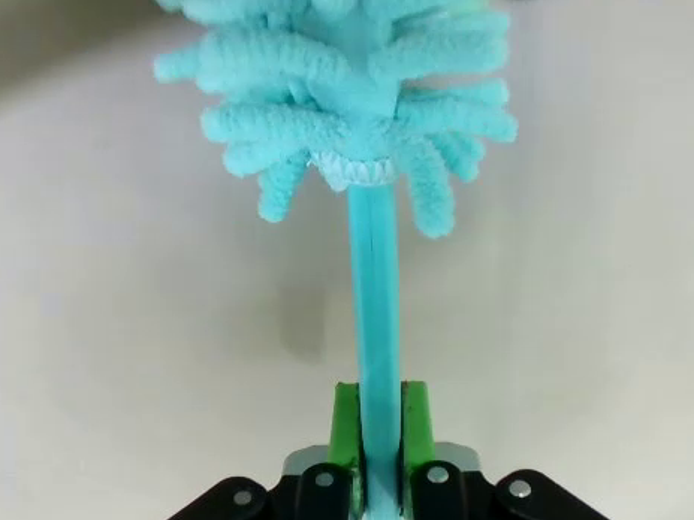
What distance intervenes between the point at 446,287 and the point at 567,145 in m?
0.07

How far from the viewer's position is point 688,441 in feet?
0.73

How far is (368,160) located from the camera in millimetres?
112

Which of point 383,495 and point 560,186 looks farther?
point 560,186

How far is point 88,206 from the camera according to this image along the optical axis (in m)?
0.19

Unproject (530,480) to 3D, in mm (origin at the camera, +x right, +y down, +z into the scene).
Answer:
(37, 44, 99)

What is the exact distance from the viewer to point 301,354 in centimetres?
20.8

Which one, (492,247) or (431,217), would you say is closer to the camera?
(431,217)

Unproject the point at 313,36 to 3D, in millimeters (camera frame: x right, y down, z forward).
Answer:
(-7, -48, 110)

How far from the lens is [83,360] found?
212 mm

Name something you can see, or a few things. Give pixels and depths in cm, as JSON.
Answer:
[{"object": "table", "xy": [99, 335], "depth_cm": 20.8}, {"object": "duster", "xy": [338, 51], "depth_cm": 10.7}]

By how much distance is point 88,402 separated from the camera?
22.0cm

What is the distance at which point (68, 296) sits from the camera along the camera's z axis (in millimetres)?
203

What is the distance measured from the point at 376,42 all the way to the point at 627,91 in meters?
0.12

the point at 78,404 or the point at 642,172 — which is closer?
the point at 642,172

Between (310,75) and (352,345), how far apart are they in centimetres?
12.2

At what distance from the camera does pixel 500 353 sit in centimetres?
20.6
